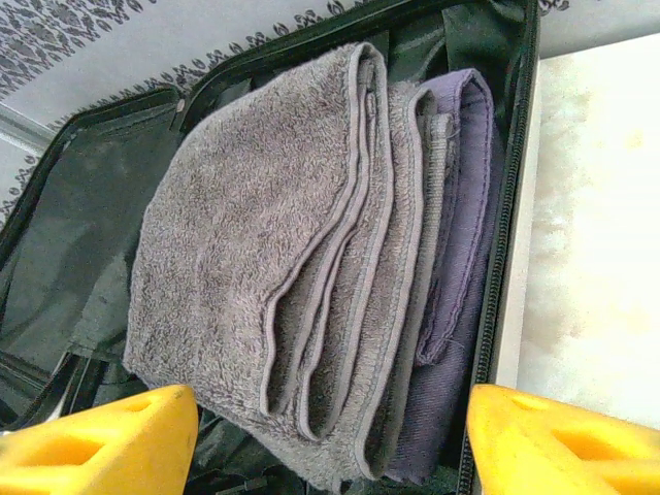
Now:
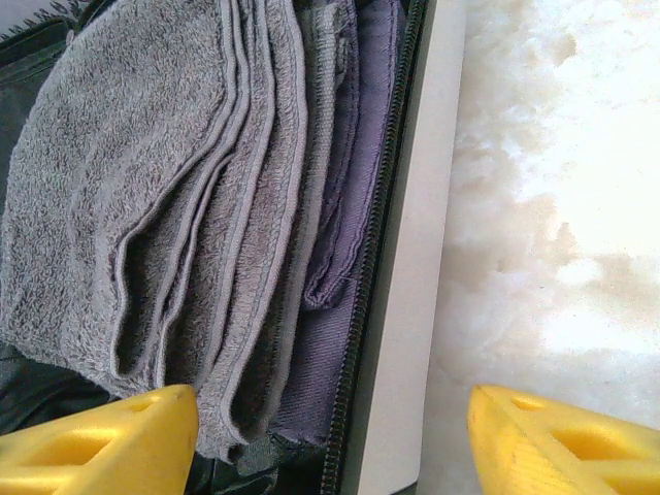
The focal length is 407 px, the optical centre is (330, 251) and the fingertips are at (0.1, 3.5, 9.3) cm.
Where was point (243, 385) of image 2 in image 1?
[372, 428]
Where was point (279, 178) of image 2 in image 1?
[398, 254]
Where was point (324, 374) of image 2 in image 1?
[429, 422]
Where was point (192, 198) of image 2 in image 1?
[323, 267]
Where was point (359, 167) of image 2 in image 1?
[457, 244]
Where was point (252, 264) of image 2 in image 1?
[375, 326]
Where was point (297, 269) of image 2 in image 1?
[410, 331]
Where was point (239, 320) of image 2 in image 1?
[364, 372]
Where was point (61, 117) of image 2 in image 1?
[194, 183]
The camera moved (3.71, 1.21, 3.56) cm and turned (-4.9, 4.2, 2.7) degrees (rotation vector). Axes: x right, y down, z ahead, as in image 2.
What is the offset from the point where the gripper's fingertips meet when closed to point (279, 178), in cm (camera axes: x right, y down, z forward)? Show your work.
Same point in image 1: (398, 254)
Lens distortion: small
Corrected for the turn = (398, 254) rotated by (4.9, -4.2, -2.7) degrees = (367, 217)
Parallax in x = 367 - 279 = 88 px
Pixels from centre = 367 - 330 = 37 px
Depth = (focal length * move right - pixels from centre * move ahead) / parallax = (407 * 3.71 - 37 * 3.56) / 88 = (1509.97 - 131.72) / 88 = 1378.25 / 88 = 15.7 cm
Right of the camera = (x - centre x) * depth / focal length = (279 - 330) * 15.7 / 407 = -2.0 cm
Down from the camera = (y - centre y) * depth / focal length = (178 - 251) * 15.7 / 407 = -2.8 cm
From the fingertips = (right, down, depth) - fingertips = (-2.0, -2.8, 15.7) - (0.1, 3.5, 9.3) = (-2.1, -6.3, 6.4) cm
Between the fingers? no
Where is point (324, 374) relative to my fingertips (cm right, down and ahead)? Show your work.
Same point in image 1: (429, 422)
Lens distortion: small
Corrected for the turn = (429, 422) rotated by (4.9, -4.2, -2.7) degrees = (402, 376)
Parallax in x = 402 - 324 = 78 px
Pixels from centre = 402 - 330 = 72 px
Depth = (focal length * move right - pixels from centre * move ahead) / parallax = (407 * 3.71 - 72 * 3.56) / 78 = (1509.97 - 256.32) / 78 = 1253.65 / 78 = 16.1 cm
Right of the camera = (x - centre x) * depth / focal length = (324 - 330) * 16.1 / 407 = -0.2 cm
Down from the camera = (y - centre y) * depth / focal length = (374 - 251) * 16.1 / 407 = 4.9 cm
From the fingertips = (right, down, depth) - fingertips = (-0.2, 4.9, 16.1) - (0.1, 3.5, 9.3) = (-0.3, 1.4, 6.8) cm
Between the fingers? no
